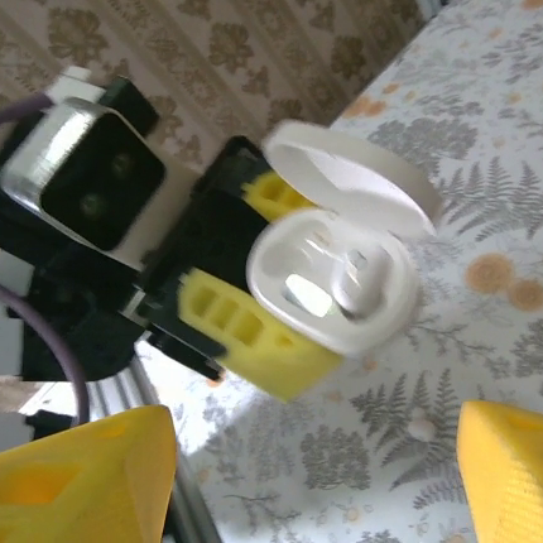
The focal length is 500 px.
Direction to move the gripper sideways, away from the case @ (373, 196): left.
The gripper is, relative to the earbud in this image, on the left.
